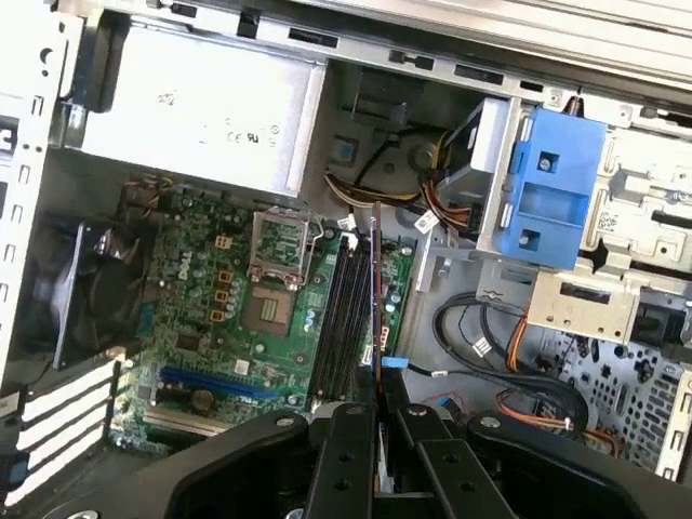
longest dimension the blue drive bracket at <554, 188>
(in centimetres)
8.2
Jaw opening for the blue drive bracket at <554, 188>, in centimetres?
4.7
